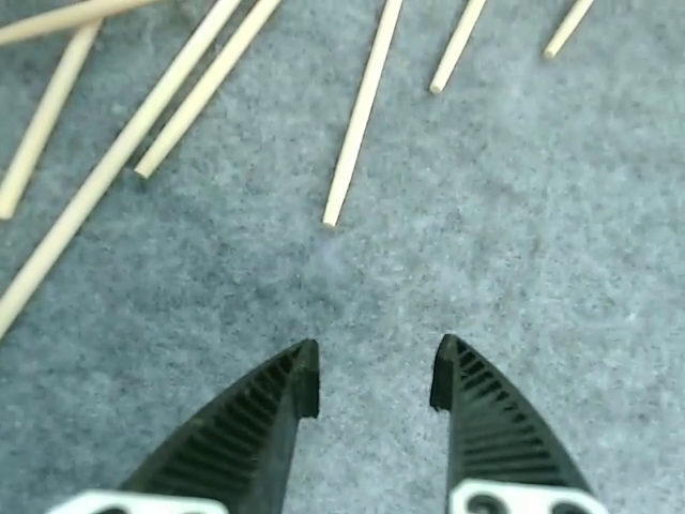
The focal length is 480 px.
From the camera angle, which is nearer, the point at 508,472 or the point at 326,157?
the point at 508,472

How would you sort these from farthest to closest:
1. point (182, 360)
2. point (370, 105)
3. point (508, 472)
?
point (370, 105) > point (182, 360) > point (508, 472)

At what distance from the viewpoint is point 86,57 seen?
0.18m

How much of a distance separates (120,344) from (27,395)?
0.096 ft

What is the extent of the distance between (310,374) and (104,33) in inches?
6.42

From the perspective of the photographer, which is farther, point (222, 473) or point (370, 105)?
point (370, 105)

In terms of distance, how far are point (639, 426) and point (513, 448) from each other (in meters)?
0.12

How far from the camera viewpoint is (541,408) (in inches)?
6.69

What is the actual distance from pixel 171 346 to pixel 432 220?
103 millimetres

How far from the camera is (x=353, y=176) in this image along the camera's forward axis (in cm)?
18.7

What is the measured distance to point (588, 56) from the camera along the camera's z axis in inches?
8.85

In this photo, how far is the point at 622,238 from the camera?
0.20 m

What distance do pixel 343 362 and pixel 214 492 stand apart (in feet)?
0.29

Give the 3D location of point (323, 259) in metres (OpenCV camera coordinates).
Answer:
(-0.013, 0.001, 0.175)

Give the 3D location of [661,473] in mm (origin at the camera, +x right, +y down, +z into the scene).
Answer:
(107, 77, 170)

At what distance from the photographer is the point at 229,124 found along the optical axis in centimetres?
18.6

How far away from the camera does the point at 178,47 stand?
193 millimetres

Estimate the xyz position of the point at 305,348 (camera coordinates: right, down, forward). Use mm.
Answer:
(-13, 23, 121)

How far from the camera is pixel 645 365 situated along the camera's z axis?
0.595 ft

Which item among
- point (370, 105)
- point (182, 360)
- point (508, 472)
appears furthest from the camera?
point (370, 105)

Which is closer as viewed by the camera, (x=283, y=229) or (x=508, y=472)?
(x=508, y=472)

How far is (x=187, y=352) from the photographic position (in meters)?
0.16

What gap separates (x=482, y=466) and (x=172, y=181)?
0.466ft
